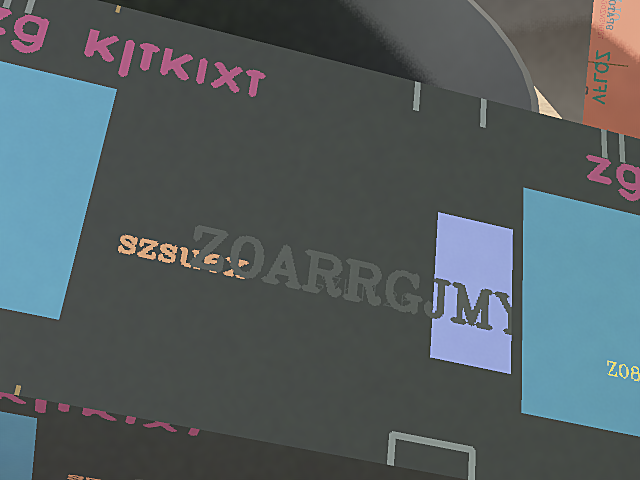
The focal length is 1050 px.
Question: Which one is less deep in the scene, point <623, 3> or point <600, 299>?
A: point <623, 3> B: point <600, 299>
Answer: B

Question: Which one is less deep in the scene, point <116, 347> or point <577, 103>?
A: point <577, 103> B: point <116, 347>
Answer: B

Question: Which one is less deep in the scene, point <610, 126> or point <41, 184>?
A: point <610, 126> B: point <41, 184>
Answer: B

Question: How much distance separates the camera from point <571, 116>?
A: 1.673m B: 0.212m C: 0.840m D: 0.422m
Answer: C

